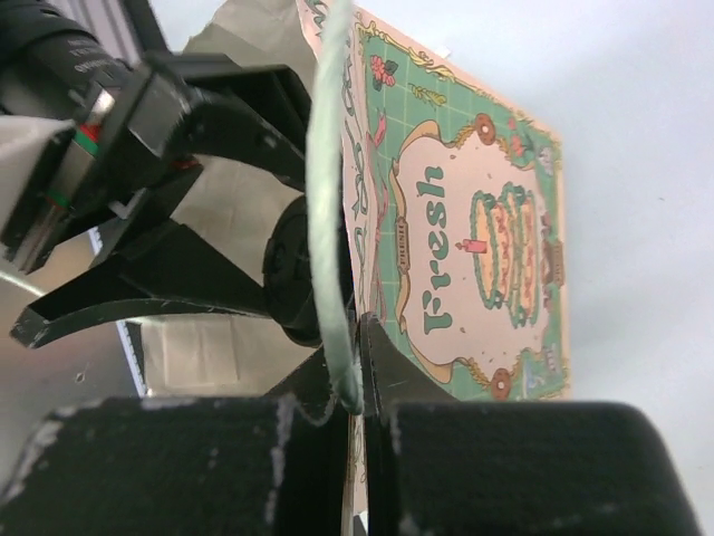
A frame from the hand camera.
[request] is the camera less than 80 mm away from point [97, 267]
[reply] no
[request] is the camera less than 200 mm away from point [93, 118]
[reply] yes
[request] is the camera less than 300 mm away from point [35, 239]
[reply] yes
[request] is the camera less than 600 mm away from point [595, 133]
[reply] yes
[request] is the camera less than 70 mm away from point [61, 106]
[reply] no
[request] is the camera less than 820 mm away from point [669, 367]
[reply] yes
